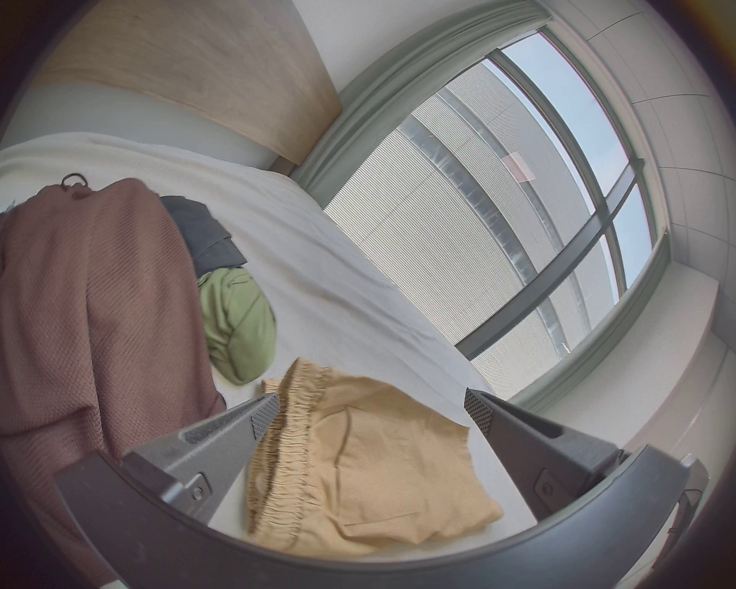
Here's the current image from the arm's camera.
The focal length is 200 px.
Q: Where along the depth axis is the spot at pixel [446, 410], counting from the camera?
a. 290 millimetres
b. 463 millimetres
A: b
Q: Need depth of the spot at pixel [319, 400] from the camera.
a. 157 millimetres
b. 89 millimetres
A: a
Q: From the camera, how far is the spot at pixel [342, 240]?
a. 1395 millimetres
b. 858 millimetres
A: b
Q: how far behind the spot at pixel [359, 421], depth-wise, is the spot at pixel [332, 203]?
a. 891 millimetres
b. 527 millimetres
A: a
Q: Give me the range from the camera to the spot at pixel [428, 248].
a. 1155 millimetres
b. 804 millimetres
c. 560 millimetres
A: a
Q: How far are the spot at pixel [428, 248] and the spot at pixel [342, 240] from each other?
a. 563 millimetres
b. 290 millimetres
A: a
